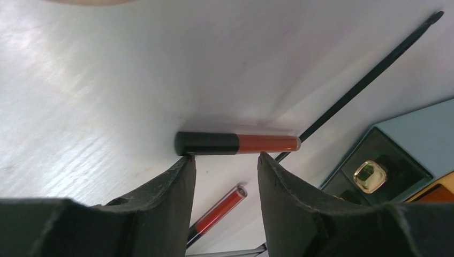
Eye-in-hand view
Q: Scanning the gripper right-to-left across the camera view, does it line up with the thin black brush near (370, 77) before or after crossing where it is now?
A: Before
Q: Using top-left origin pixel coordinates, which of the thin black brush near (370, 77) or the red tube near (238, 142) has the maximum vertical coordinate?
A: The red tube
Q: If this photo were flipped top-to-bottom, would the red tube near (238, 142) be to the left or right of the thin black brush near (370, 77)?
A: Left
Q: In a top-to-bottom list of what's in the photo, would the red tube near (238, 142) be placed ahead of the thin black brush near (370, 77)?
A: No
